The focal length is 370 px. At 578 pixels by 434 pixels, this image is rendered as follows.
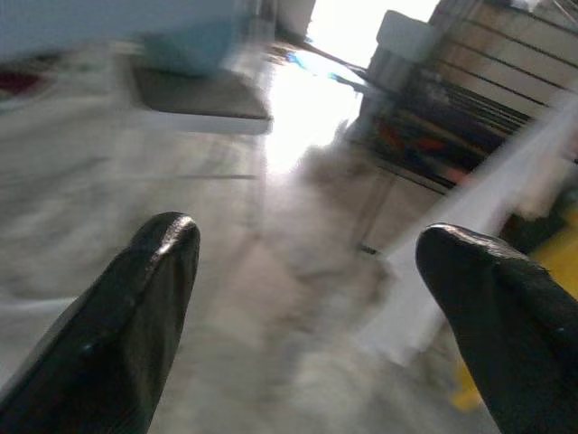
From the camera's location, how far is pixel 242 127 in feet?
2.923

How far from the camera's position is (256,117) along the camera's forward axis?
2.948 ft

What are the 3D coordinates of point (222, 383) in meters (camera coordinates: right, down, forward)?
(-0.157, 0.383, 0.843)

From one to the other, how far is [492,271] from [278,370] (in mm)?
898

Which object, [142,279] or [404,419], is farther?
[404,419]

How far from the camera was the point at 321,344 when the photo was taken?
979 millimetres

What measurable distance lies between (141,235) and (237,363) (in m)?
0.871

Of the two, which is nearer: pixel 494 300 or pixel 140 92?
pixel 494 300

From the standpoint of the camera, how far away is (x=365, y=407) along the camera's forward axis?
0.895 meters

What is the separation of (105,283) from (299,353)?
0.936 meters

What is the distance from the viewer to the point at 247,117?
0.888 meters

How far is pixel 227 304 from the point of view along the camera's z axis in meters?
0.969

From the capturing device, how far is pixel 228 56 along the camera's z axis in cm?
98.1

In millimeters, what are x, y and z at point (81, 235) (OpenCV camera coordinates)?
(-547, 49, 959)

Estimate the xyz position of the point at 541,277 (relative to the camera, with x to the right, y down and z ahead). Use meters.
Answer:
(0.048, 0.012, 0.070)

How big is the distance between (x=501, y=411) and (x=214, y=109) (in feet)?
2.867

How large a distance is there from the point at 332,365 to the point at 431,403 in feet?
0.932

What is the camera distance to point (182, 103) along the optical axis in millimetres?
850

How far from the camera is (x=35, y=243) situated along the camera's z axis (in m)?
0.902

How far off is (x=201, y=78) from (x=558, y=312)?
102.1cm

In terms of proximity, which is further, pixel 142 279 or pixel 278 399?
pixel 278 399
